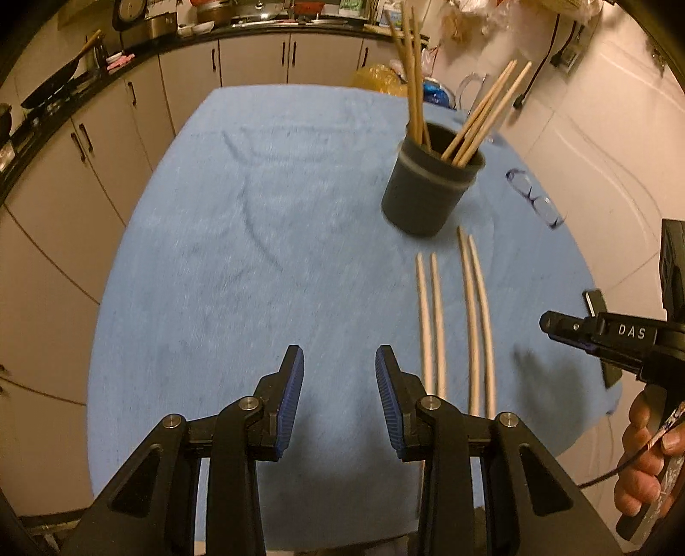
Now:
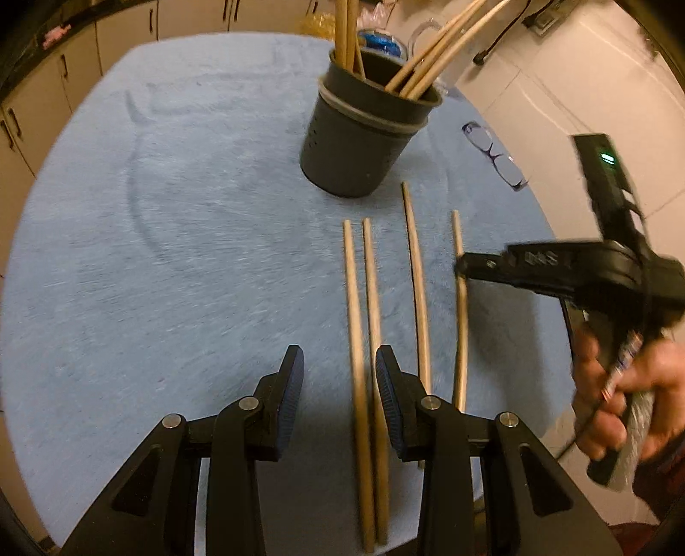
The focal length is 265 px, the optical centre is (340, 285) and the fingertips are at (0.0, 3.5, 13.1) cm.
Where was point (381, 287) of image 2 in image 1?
[443, 305]
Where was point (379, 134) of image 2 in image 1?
[440, 191]
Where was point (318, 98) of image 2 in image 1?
[397, 162]
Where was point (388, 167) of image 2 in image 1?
[447, 215]
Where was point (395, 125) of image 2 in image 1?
[452, 183]
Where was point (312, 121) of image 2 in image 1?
[392, 178]
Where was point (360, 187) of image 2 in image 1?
[427, 229]
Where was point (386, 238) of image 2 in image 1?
[446, 269]
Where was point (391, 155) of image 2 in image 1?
[449, 206]
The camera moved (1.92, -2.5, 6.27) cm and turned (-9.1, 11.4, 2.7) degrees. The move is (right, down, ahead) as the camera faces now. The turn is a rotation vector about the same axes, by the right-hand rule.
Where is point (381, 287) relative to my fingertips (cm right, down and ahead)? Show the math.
In image 1: (443, 305)
Lens distortion: small
With the camera's turn undone = (443, 305) rotated by (9.1, -11.4, -2.7) degrees = (386, 259)
Disparity in y = 259 - 287 = -28 px
Pixels from centre = 259 - 285 = -26 px
Depth = (focal length * move down - pixels from centre * move ahead) / disparity = (265 * (-2.5) - (-26) * 6.27) / (-28) = (-662.5 - (-163.02)) / (-28) = -499.48 / (-28) = 17.8 cm
Right of the camera = (x - centre x) * depth / focal length = (381 - 340) * 17.8 / 265 = 2.8 cm
Down from the camera = (y - centre y) * depth / focal length = (287 - 285) * 17.8 / 265 = 0.1 cm
Offset = (right, down, depth) - fingertips = (2.8, 0.1, 17.8) - (0.0, 3.5, 13.1) = (2.8, -3.4, 4.7) cm
If I closed now, would that point be between the fingertips? no
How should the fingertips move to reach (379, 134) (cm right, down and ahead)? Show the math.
In image 1: (440, 191)
Lens distortion: too large to triangulate
Depth ~ 14.1 cm
Right of the camera ~ 2.4 cm
Down from the camera ~ -9.2 cm
Offset = (right, down, depth) - fingertips = (2.4, -9.2, 14.1) - (0.0, 3.5, 13.1) = (2.4, -12.7, 1.0) cm
If I closed now, would that point be between the fingertips? no
